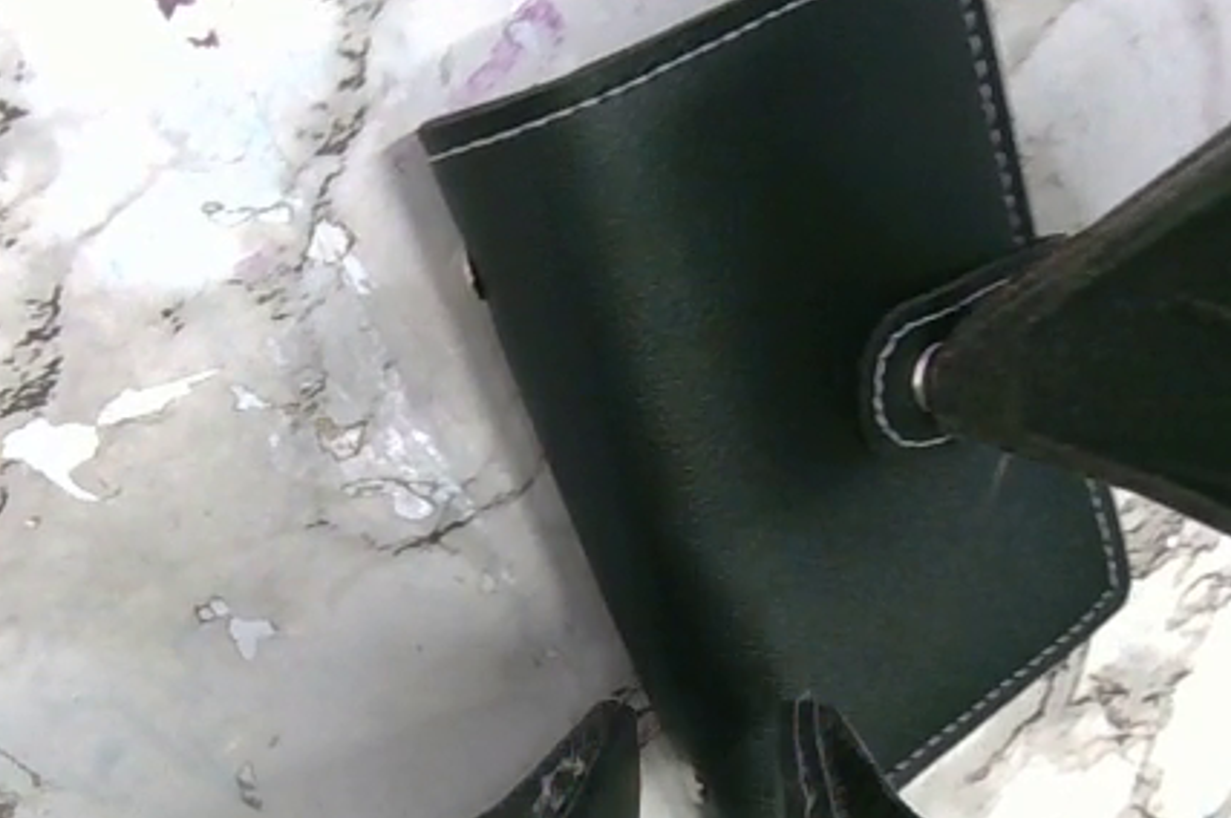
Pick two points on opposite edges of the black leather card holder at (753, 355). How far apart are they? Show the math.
Physical size ~ 10.3 cm
Edges: (685, 26), (977, 719)
Size in the image = sqrt((977 - 685)**2 + (719 - 26)**2) = 752 px
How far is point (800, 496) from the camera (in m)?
0.158
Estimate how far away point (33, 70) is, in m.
0.117
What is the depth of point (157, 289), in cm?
12.7
